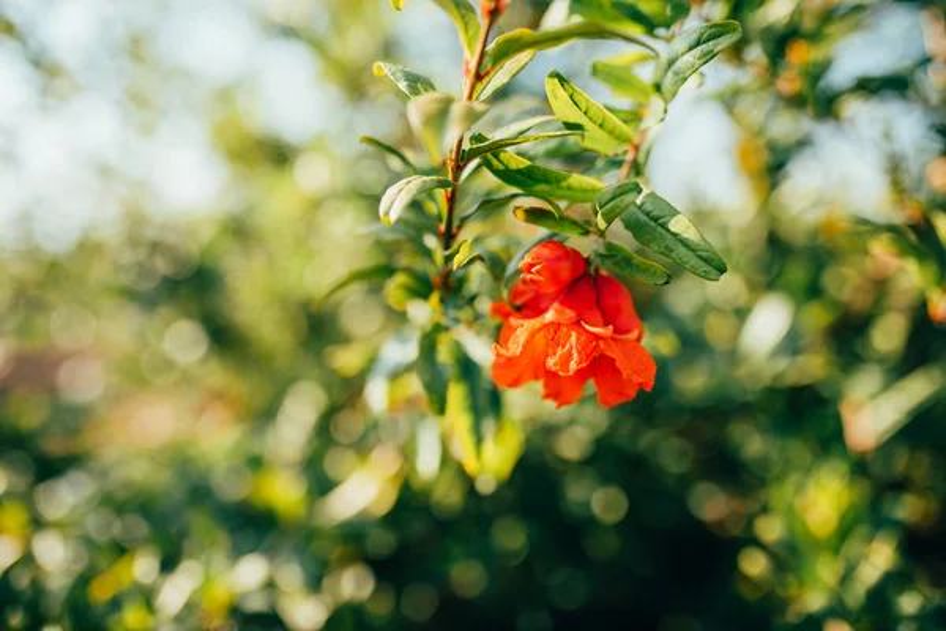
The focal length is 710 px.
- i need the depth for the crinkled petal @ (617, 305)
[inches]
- Roughly 8.9 inches from the viewpoint.
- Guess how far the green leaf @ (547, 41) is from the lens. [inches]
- It's about 7.5 inches away.
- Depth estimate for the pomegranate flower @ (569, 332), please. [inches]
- I'd estimate 8.5 inches.
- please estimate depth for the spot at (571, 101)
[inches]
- The depth is 8.7 inches.
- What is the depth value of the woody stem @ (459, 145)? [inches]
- About 8.2 inches.
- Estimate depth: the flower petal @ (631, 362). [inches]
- Close to 8.4 inches.
